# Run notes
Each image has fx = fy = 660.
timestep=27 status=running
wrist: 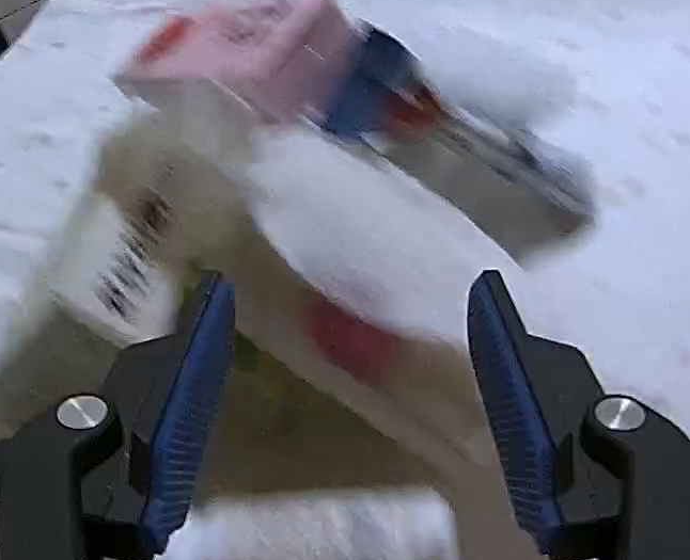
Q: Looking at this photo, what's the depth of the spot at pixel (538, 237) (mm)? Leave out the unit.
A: 262
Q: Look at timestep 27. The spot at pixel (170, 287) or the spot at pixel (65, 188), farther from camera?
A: spot at pixel (65, 188)
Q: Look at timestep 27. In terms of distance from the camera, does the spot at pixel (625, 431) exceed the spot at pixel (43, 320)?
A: Nope.
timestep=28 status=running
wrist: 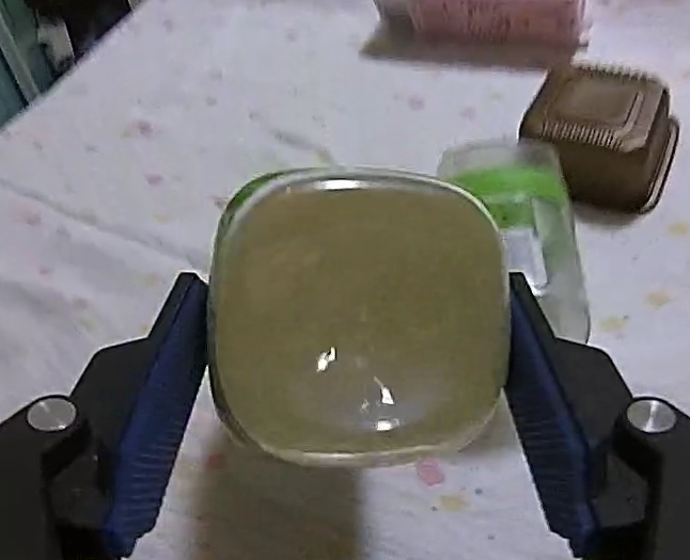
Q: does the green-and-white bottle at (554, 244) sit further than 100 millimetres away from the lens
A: Yep.
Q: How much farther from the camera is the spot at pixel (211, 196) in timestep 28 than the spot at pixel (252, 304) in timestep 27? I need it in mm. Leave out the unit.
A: 148
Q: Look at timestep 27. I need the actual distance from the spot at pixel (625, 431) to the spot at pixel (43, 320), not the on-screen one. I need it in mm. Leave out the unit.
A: 163
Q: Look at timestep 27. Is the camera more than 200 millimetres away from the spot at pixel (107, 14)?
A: Yep.
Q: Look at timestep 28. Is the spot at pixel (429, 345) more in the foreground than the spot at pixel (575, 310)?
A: Yep.
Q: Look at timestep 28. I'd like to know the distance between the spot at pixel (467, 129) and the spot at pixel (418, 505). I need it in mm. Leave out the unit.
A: 183
